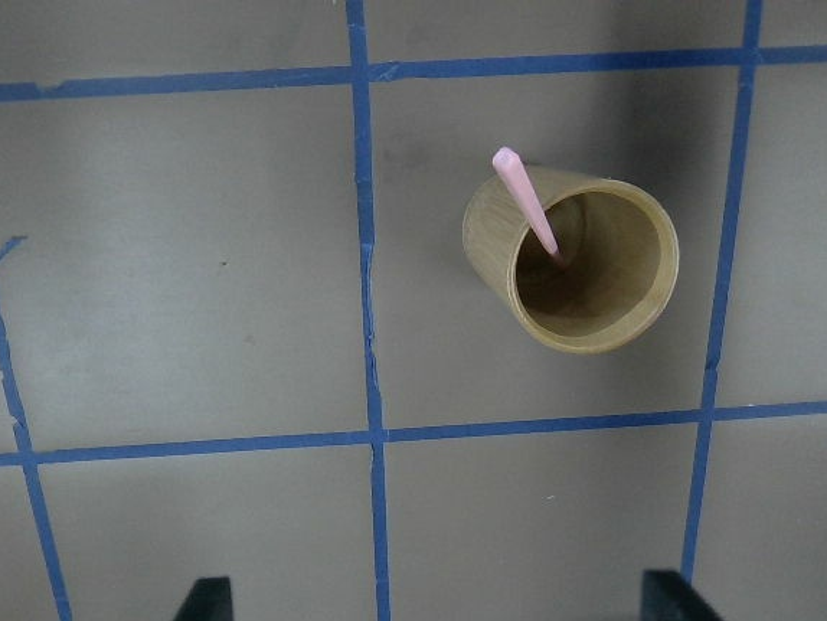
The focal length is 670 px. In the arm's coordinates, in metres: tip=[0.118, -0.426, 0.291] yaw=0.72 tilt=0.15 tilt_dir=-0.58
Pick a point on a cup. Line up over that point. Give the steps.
Cup: at (587, 306)
Where the gripper would land: (382, 319)
Gap right in the picture: about 0.108 m
Gap up in the picture: about 0.022 m
Picture right, in the arm's axes = (cos(yaw), sin(yaw)) = (cos(0.72), sin(0.72)) = (0.752, 0.659)
Picture up, in the arm's axes = (-sin(yaw), cos(yaw)) = (-0.659, 0.752)
Move = gap right * picture right + gap up * picture up = 0.108 * (0.752, 0.659) + 0.022 * (-0.659, 0.752) = (0.067, 0.088) m
Goal = tip + move = (0.118, -0.426) + (0.067, 0.088) = (0.185, -0.338) m
Distance to move = sqrt(0.067^2 + 0.088^2) = 0.111 m
Lined up before moving (within 0.02 m)? 0.111 >= 0.02, so no
